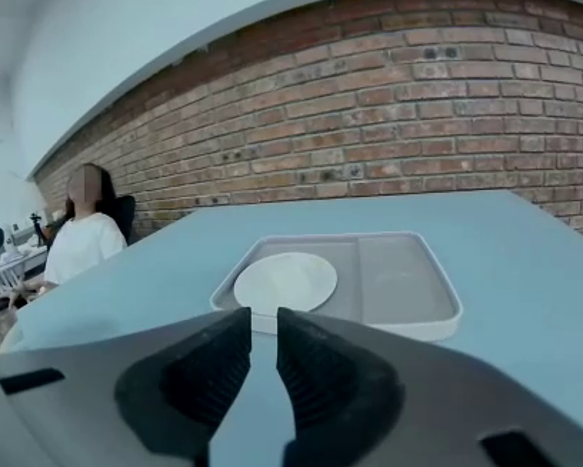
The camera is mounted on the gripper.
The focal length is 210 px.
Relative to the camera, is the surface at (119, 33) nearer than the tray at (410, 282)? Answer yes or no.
no
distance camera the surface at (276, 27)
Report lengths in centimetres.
It's about 55.4 cm away.
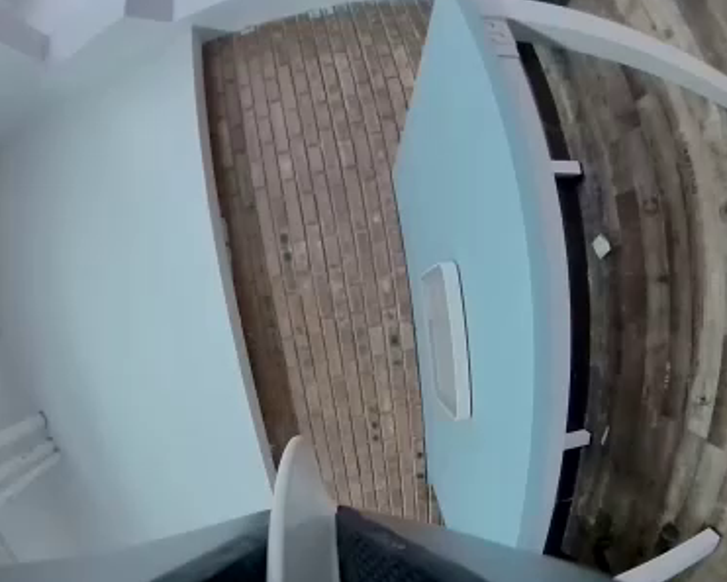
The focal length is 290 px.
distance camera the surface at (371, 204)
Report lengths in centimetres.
It's about 115.2 cm away.
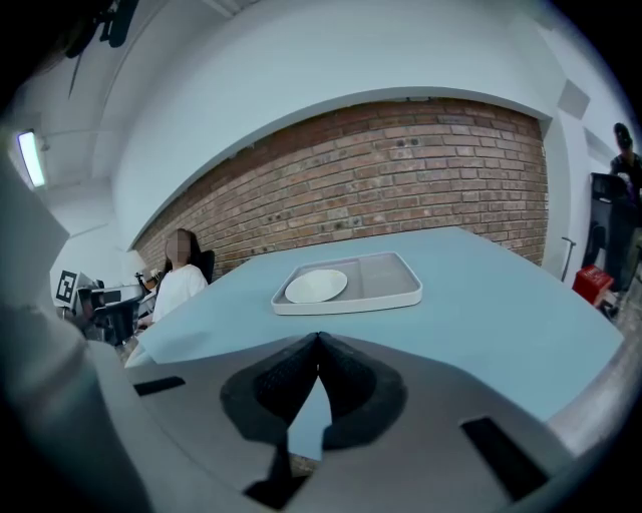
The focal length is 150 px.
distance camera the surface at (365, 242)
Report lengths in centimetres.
It's about 69.6 cm away.
